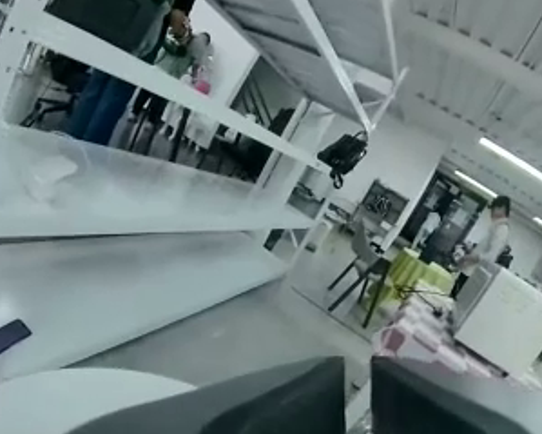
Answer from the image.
### How far away does the surface at x=318, y=300 sit from the point where this was shot (centimeters)?
approximately 230cm

### How far is the surface at x=124, y=59 from me, looking through this camera (centimeters)?
approximately 52cm

### Depth to the surface at x=238, y=224, please. (in centimeters)
approximately 127cm

### Tell me whether the surface at x=265, y=80 is closer to the camera than the surface at x=435, y=142.
no

### Tell me the distance from the viewpoint to the surface at x=191, y=213. (in centimeters)
approximately 105cm

### Camera-to-surface at x=334, y=331 range (centimeters)?
approximately 197cm

### Kindly provide the distance between the surface at x=238, y=224 and the surface at x=191, y=213. (in centimeters)
approximately 27cm

